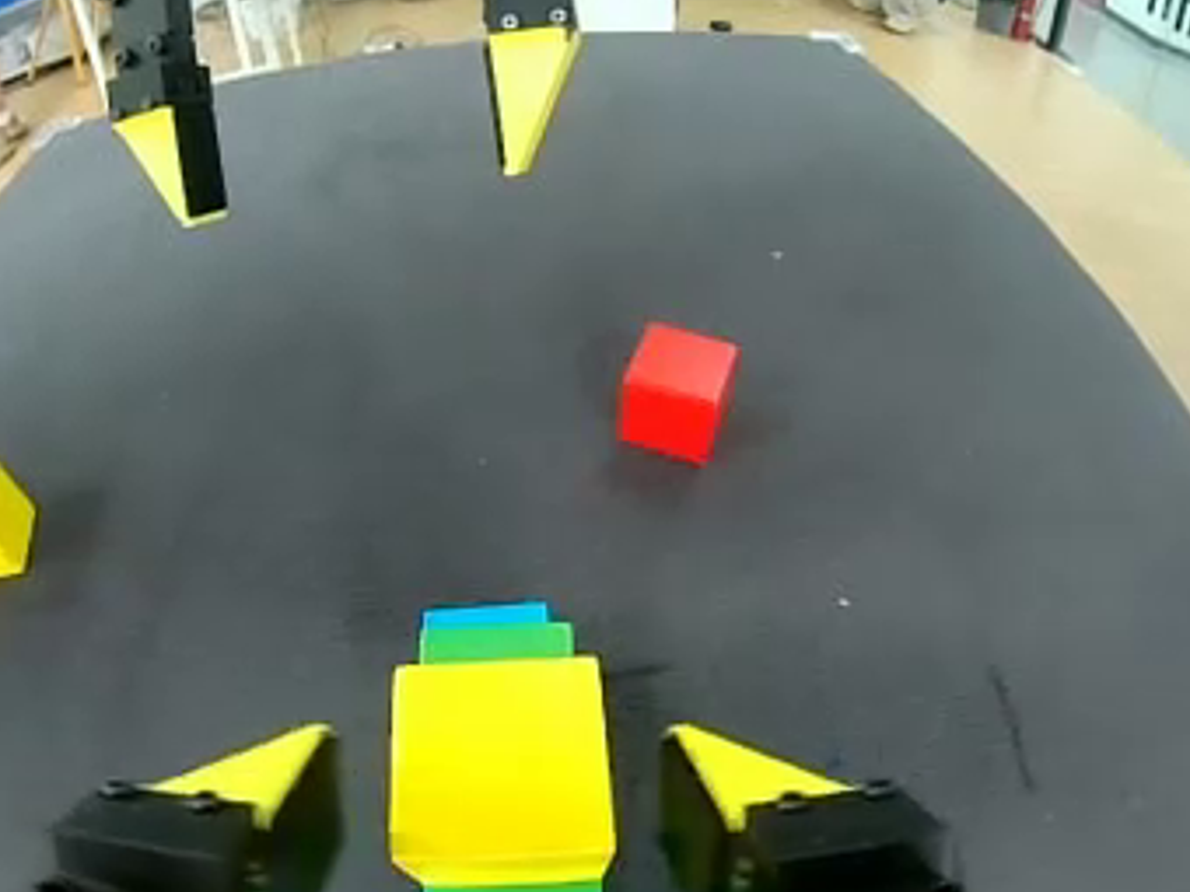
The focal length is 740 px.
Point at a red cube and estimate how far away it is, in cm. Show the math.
Location: (680, 372)
Opposite edges: (657, 448), (692, 334)
Size in pixels = √((692 − 657)² + (448 − 334)²) = 119 px
Actual size ≈ 3.9 cm
Distance = focal length × actual size / size in pixels = 740 × 3.9 / 119 = 24.3 cm
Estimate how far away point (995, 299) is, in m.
0.29
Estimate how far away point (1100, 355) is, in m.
0.27
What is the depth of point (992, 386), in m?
0.26
